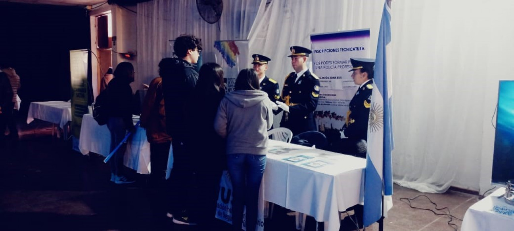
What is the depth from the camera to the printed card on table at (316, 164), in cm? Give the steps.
Edges: (302, 164), (327, 163)
True size across the view ≈ 16.3 cm
Size in the image = sqrt((327 - 302)^2 + (164 - 163)^2) = 25 px
Focal length ≈ 370 px
Distance = focal length * true size / size in the image = 370 * 16.3 / 25 = 241.2 cm
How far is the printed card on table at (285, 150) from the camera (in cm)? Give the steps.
Edges: (268, 153), (296, 148)
True size across the view ≈ 21.2 cm
Size in the image = sqrt((296 - 268)^2 + (153 - 148)^2) = 28 px
Distance = focal length * true size / size in the image = 370 * 21.2 / 28 = 280.1 cm
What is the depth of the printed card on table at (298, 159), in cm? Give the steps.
Edges: (282, 159), (314, 157)
True size across the view ≈ 21.7 cm
Size in the image = sqrt((314 - 282)^2 + (159 - 157)^2) = 32 px
Distance = focal length * true size / size in the image = 370 * 21.7 / 32 = 250.9 cm
